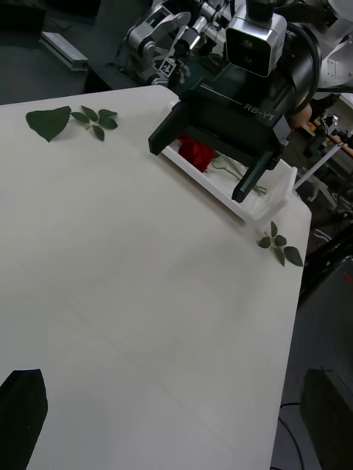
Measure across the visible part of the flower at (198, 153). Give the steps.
Real size ≈ 8.6 cm
Endpoints: (182, 143), (210, 162)
Apparent size = √((210 − 182)² + (162 − 143)²) = 34 px
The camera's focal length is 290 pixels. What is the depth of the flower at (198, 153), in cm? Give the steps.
Distance = focal length × real size / apparent size = 290 × 8.6 / 34 = 73.4 cm
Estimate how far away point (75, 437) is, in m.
0.296
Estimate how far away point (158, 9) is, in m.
1.919
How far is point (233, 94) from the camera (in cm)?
30.1
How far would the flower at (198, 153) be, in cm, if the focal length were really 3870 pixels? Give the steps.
Distance = focal length × real size / apparent size = 3870 × 8.6 / 34 = 978.9 cm
